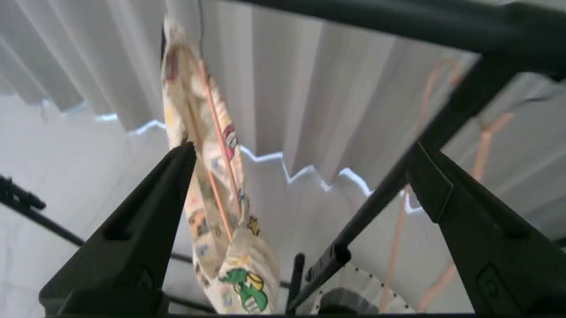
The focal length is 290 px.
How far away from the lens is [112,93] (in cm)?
122.5

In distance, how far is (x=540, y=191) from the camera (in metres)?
1.096

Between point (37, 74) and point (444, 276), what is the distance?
1941 mm

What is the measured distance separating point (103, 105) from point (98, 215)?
0.541 meters

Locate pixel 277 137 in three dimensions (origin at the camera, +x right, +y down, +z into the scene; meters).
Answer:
(-0.014, -0.091, 1.272)

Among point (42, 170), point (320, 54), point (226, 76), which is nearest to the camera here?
point (320, 54)

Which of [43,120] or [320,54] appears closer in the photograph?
[320,54]

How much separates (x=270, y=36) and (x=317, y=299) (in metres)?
0.735

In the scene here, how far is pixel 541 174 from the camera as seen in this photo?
102.6 centimetres

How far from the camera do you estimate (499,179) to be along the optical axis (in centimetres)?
108.6

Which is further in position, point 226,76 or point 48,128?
point 48,128

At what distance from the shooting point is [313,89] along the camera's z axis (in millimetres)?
950

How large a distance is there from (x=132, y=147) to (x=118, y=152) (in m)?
0.064

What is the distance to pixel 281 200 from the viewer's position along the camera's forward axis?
4.213 ft

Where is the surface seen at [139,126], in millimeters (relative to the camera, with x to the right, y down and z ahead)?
(-691, -153, 1406)

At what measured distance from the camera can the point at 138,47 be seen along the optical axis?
102.1cm

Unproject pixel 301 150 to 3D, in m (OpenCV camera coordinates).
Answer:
(0.086, -0.031, 1.204)

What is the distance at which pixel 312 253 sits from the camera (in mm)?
1174

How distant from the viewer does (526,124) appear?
86.6 cm

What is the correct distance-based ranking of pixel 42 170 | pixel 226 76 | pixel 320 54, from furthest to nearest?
1. pixel 42 170
2. pixel 226 76
3. pixel 320 54

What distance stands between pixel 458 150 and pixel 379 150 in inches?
10.59

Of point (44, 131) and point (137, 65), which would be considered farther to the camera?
point (44, 131)

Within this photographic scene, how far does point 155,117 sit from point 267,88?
0.668 m
